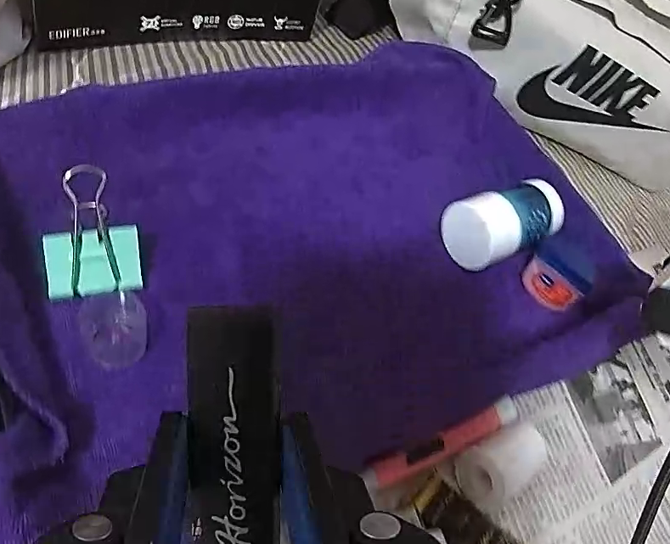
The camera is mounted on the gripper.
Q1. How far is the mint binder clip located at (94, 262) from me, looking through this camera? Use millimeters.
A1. Close to 202mm.

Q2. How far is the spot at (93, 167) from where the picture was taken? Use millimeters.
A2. It's 240mm away.

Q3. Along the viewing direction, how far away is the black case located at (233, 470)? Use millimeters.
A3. I'd estimate 111mm.

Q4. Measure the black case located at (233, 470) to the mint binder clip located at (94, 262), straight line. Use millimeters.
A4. ~130mm

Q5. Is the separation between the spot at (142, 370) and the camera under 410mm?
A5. Yes

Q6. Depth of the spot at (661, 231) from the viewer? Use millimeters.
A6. I'd say 397mm.

